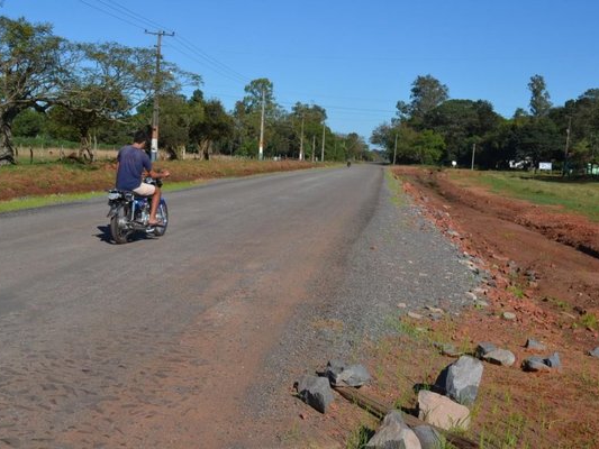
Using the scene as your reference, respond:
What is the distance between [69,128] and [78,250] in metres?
33.5

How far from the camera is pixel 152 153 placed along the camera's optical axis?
39.4 meters

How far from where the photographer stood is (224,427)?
4118mm

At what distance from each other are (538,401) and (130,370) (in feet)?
10.4

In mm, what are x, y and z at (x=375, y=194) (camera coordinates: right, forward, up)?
(3439, 28918, 1342)

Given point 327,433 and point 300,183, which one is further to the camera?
point 300,183

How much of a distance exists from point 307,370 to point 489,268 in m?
7.93

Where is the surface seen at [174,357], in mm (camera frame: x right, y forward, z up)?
(-1041, 5313, -1111)

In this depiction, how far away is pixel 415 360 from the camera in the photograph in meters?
5.67

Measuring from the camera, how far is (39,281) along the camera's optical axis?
7.69m

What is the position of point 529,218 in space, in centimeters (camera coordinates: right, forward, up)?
(979, 2744, 26)

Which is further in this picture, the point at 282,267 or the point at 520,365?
the point at 282,267

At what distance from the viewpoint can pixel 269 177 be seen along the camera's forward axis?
42089mm

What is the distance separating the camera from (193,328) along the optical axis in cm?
617

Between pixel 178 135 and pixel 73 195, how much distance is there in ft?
143

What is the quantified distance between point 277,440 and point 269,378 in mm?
1009

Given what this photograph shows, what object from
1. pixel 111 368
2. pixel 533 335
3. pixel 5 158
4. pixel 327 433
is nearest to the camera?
pixel 327 433

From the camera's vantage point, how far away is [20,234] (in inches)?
446

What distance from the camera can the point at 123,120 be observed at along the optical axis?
36395 mm

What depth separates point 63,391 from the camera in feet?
14.6

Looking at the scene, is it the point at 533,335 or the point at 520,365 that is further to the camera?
the point at 533,335

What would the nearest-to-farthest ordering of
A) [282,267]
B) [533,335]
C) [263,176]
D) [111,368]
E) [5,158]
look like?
1. [111,368]
2. [533,335]
3. [282,267]
4. [5,158]
5. [263,176]

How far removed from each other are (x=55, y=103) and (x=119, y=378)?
99.7 feet
